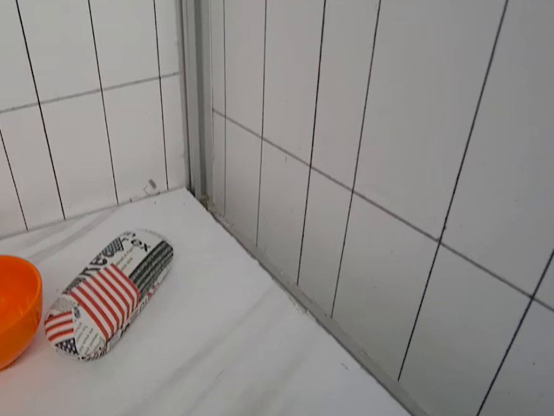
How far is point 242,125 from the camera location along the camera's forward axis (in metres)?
0.498

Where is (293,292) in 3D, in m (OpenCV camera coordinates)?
(0.013, 0.086, 0.482)

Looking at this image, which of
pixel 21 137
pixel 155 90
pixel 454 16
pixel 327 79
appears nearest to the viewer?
pixel 454 16

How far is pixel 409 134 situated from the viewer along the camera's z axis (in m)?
0.339

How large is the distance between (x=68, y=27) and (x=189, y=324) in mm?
323

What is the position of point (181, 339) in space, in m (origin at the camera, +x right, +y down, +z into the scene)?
(-0.082, 0.106, 0.357)

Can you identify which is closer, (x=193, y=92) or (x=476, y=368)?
(x=476, y=368)

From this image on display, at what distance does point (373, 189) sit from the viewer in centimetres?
37.4

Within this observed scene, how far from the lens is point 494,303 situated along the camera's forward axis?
31.8 centimetres

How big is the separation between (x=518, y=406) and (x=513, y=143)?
0.155 m

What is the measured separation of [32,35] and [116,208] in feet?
0.719

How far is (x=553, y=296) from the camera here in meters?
0.290

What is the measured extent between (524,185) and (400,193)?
3.13 inches

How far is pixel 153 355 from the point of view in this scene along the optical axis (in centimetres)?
33.6

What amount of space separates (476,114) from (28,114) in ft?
1.357

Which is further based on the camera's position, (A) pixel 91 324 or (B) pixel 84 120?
(B) pixel 84 120

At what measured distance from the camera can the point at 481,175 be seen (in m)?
0.308

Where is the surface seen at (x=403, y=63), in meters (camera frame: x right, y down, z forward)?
(0.077, -0.089, 0.331)

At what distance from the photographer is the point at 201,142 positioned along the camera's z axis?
570mm

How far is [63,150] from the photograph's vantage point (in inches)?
18.63

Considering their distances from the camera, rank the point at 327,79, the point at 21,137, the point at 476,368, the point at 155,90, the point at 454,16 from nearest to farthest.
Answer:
1. the point at 454,16
2. the point at 476,368
3. the point at 327,79
4. the point at 21,137
5. the point at 155,90

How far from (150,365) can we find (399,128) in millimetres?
250

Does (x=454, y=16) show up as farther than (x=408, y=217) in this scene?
No
